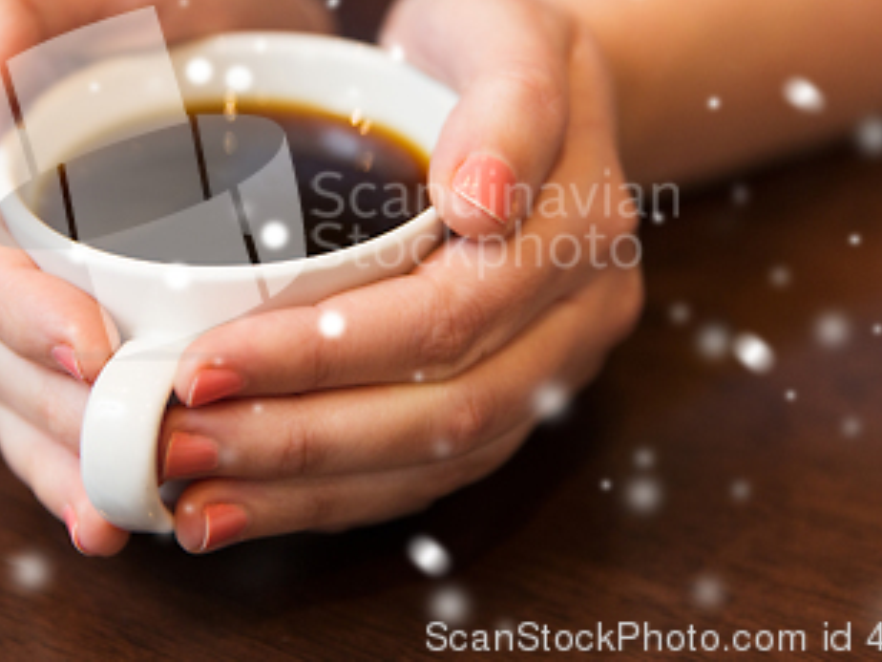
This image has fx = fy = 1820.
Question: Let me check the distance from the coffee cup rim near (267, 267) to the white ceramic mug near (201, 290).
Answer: 1.3cm

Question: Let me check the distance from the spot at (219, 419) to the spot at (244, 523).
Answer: 2.3cm

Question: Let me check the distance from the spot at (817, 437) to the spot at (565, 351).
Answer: 5.9cm

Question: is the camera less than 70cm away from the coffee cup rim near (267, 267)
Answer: yes

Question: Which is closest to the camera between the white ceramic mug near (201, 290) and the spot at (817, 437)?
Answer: the white ceramic mug near (201, 290)

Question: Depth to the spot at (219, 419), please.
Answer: 36.1cm

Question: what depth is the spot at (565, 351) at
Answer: 40.6cm

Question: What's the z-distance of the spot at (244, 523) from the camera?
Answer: 36.7cm

